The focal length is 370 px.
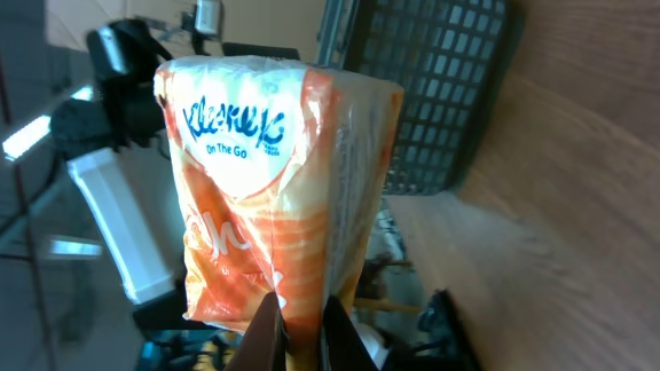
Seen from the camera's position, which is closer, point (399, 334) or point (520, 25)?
point (399, 334)

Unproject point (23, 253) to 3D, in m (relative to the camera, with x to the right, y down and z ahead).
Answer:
(-3.166, 0.706, 3.677)

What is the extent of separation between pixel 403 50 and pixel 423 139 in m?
0.149

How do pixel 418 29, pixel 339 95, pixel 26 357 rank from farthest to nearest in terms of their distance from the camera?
pixel 26 357 → pixel 418 29 → pixel 339 95

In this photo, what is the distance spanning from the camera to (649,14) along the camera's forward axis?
1.284 feet

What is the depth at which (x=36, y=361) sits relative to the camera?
3704 millimetres

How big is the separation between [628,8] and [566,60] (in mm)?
79

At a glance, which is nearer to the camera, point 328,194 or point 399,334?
point 328,194

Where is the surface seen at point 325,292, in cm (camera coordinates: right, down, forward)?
(-0.1, 2.6, 9.0)

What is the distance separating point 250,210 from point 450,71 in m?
0.555

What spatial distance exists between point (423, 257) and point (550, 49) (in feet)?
1.354

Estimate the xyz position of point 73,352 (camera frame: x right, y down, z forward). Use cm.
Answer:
(-273.8, 178.5, 385.5)

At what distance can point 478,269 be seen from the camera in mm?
574

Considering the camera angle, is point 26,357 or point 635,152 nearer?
point 635,152

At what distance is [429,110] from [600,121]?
22.8 cm

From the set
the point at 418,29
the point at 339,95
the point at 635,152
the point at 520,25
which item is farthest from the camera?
the point at 520,25

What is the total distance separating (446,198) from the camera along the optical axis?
0.696 metres

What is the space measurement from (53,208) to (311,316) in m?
4.592

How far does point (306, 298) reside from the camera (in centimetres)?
8.5

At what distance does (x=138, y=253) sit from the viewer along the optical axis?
0.409m

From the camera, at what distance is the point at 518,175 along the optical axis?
0.528 m

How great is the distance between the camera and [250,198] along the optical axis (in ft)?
0.286

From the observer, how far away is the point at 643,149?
37.3cm
